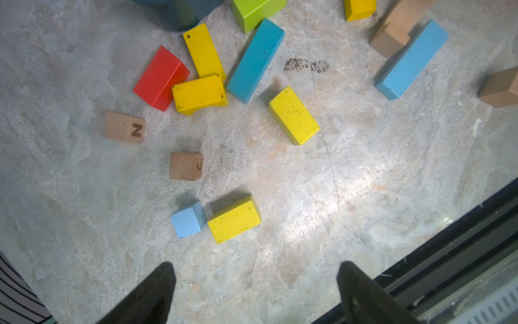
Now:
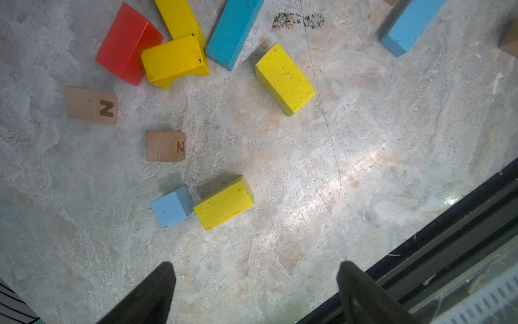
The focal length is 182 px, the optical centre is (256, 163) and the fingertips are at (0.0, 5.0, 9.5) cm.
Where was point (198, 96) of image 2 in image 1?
[216, 123]
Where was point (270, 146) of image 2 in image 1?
[277, 170]
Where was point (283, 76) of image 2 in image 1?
[292, 114]
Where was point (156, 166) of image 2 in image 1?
[175, 182]
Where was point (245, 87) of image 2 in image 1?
[258, 117]
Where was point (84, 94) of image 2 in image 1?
[120, 118]
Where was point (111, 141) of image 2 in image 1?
[137, 157]
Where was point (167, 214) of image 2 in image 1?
[184, 227]
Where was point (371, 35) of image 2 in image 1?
[369, 81]
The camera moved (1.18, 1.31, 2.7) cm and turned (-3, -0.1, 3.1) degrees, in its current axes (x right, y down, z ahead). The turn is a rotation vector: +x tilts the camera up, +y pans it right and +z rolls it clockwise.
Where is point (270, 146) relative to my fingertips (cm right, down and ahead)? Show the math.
Match in image 1: (277, 170)
Lens distortion: small, but non-square pixels can throw off triangulation
Estimated depth ≈ 21.1 cm
Right of the camera = (x - centre x) × depth / focal length = (270 - 256) × 21.1 / 182 = 1.6 cm
Down from the camera = (y - centre y) × depth / focal length = (146 - 163) × 21.1 / 182 = -2.0 cm
From the fingertips = (right, down, depth) - fingertips = (1.6, -2.0, 21.1) - (0.0, 5.0, 9.5) = (1.6, -7.0, 11.6) cm
If I closed now, would that point be between the fingertips? no
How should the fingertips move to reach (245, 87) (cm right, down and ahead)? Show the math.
Match in image 1: (258, 117)
Lens distortion: small
With the camera's turn undone = (258, 117) rotated by (3, 0.1, -3.1) degrees = (256, 107)
Shift in y = 107 - 87 = 20 px
Pixels from centre = 107 - 163 = -56 px
Depth = (focal length × move down - pixels from centre × move ahead) / shift = (182 × 1.31 - (-56) × 2.7) / 20 = (238.42 - (-151.2)) / 20 = 389.62 / 20 = 19.5 cm
Right of the camera ≈ -1.1 cm
Down from the camera ≈ -7.6 cm
From the fingertips = (right, down, depth) - fingertips = (-1.1, -7.6, 19.5) - (0.0, 5.0, 9.5) = (-1.1, -12.6, 10.0) cm
If I closed now, would that point be between the fingertips? no
